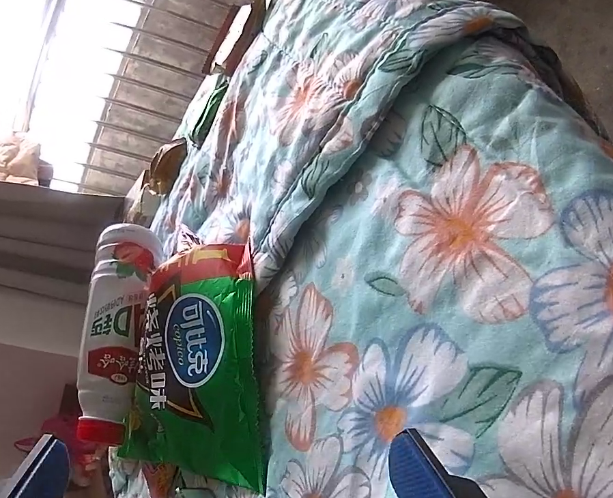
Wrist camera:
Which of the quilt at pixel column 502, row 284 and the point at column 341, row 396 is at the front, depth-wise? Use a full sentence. When the quilt at pixel column 502, row 284 and the point at column 341, row 396 are compared by distance to the camera, the closer is the quilt at pixel column 502, row 284.
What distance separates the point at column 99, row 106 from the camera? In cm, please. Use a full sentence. The camera depth at the point at column 99, row 106 is 206.7 cm.
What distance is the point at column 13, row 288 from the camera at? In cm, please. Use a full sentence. The depth of the point at column 13, row 288 is 129.5 cm.
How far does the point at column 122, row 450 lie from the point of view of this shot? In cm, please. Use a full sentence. The point at column 122, row 450 appears at a camera distance of 32.3 cm.
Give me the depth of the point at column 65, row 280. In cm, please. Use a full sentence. The distance between the camera and the point at column 65, row 280 comes out to 142.2 cm.
